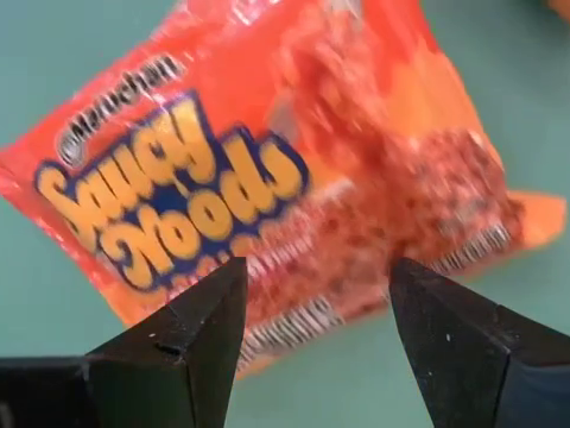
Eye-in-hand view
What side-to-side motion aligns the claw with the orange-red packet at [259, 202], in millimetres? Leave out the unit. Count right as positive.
-20

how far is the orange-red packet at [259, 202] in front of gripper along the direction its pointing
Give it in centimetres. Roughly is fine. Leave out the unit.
1

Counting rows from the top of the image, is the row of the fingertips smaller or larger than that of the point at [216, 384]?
smaller

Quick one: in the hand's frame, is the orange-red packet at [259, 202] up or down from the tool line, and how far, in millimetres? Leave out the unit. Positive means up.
20

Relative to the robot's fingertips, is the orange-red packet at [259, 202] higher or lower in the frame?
higher

